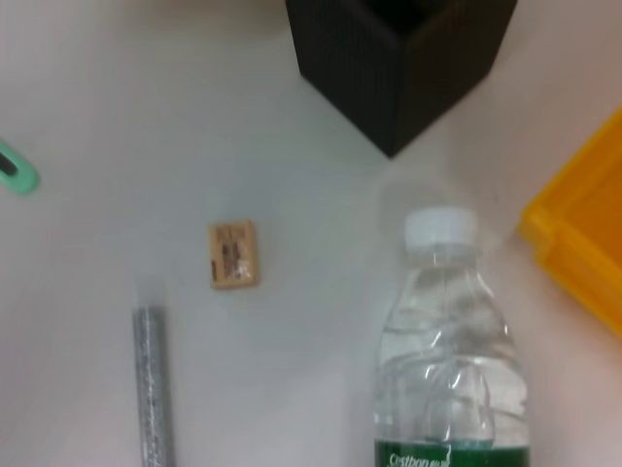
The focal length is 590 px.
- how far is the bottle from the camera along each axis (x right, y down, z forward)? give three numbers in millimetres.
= [51, 40, 223]
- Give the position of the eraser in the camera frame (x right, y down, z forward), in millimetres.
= [-40, 9, 283]
